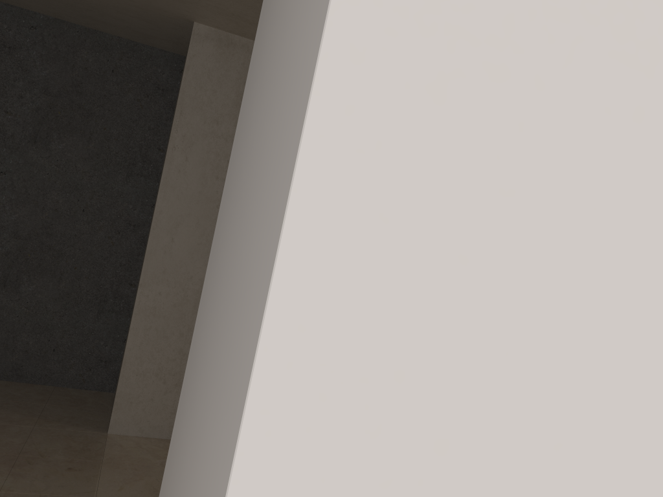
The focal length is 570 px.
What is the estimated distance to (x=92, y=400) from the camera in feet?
12.8

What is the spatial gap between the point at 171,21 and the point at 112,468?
2.57 metres

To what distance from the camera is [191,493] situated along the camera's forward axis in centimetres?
80

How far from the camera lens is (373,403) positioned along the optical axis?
0.64m

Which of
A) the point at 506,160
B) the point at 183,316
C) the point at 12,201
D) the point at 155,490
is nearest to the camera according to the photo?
the point at 506,160

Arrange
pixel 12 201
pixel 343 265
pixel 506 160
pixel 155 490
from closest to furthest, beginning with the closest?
pixel 343 265 → pixel 506 160 → pixel 155 490 → pixel 12 201

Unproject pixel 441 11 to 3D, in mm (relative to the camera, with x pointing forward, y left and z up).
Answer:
(640, -123, 264)

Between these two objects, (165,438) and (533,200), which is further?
(165,438)

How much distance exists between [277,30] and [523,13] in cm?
39

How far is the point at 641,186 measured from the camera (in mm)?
740

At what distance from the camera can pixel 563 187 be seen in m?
0.70

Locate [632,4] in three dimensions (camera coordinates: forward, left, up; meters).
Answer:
(0.72, -0.38, 0.31)

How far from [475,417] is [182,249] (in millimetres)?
2987

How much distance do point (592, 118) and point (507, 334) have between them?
0.29 meters

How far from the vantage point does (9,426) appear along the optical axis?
322cm

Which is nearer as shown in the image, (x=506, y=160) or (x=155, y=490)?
(x=506, y=160)

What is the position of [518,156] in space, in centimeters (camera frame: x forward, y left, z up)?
(68, -22, 11)

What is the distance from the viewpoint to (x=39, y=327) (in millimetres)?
3984

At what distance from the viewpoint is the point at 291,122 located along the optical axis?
2.17 ft

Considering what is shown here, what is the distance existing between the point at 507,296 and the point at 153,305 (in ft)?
9.98

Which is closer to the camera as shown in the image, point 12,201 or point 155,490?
point 155,490

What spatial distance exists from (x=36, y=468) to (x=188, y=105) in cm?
211

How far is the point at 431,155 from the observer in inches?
25.5
